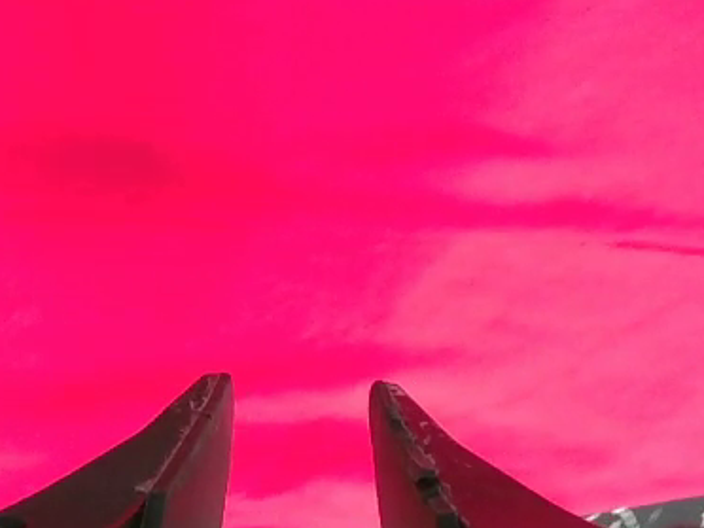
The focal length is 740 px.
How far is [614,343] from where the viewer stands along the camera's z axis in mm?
279

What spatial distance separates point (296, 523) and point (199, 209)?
0.116 metres

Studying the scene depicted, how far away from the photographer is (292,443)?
232 millimetres

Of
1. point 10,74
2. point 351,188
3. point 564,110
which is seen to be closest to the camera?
point 10,74

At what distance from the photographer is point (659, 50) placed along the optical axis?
0.238 meters

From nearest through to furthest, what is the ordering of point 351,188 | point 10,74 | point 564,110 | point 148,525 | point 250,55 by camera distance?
1. point 148,525
2. point 10,74
3. point 250,55
4. point 351,188
5. point 564,110

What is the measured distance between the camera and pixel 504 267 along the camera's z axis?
0.246m

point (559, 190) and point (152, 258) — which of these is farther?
point (559, 190)

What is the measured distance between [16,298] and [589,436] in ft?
0.712

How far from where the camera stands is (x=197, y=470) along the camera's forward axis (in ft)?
0.349

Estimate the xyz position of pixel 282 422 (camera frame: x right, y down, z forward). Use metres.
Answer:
(-0.022, 0.050, 0.228)

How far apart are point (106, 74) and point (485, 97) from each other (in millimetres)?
106

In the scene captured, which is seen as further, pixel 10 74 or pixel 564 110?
pixel 564 110

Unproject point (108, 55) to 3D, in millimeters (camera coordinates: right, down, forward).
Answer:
(-56, -48, 170)

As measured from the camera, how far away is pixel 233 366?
0.699 feet

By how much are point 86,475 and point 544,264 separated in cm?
19.3

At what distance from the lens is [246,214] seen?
0.197 meters

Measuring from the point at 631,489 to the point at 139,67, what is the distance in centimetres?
26.1

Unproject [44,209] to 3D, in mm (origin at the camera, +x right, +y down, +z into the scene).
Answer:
(-74, -13, 175)

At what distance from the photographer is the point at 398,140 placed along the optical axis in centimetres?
20.9

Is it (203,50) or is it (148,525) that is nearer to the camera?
(148,525)

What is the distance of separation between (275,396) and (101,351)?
0.056 meters

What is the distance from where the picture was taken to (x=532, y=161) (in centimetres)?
23.2
